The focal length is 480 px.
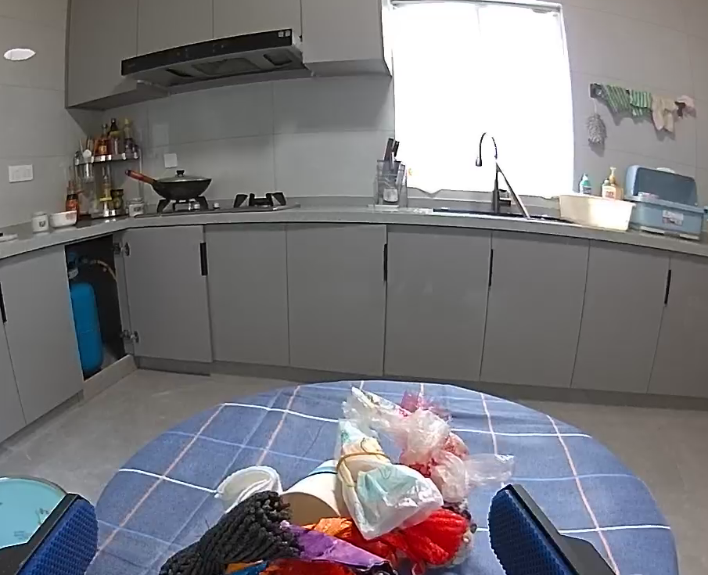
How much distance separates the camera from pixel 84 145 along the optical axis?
2489 millimetres

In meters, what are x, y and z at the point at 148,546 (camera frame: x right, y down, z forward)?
(-0.171, 0.217, 0.339)

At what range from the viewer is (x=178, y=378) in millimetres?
2191

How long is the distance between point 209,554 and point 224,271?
6.229ft

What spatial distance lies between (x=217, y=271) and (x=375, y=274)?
71.0 centimetres

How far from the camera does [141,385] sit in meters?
2.106

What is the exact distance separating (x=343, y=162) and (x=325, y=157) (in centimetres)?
9.8

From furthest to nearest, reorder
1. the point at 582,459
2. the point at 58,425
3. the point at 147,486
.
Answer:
1. the point at 58,425
2. the point at 582,459
3. the point at 147,486

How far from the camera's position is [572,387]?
77.46 inches

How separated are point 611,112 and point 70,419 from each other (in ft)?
9.891

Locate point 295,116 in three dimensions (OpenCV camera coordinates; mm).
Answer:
(-292, -932, 2490)

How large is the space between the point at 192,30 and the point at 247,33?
30.8cm

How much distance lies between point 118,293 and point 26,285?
28.21 inches

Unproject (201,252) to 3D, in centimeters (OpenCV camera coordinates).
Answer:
(-68.0, -16.9, 210.3)

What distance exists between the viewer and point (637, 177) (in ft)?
6.812

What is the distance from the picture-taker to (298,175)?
100.04 inches

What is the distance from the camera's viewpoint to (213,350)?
220.0 cm

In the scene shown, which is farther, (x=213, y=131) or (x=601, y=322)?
(x=213, y=131)

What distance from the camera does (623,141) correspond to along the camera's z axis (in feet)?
7.292

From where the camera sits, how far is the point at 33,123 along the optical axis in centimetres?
205.7

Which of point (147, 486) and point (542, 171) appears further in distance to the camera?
point (542, 171)

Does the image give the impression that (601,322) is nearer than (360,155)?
Yes

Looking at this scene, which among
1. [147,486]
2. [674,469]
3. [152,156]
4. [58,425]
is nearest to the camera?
[147,486]
